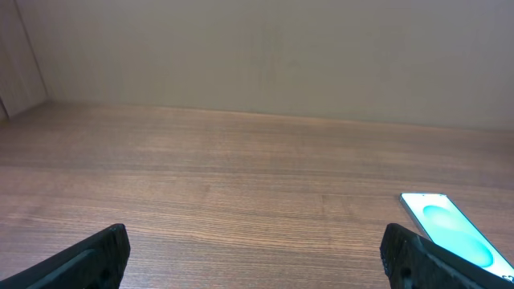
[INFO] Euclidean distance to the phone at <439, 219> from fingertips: 35 centimetres.
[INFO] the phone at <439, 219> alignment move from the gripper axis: 24 centimetres to the right, then 16 centimetres down.
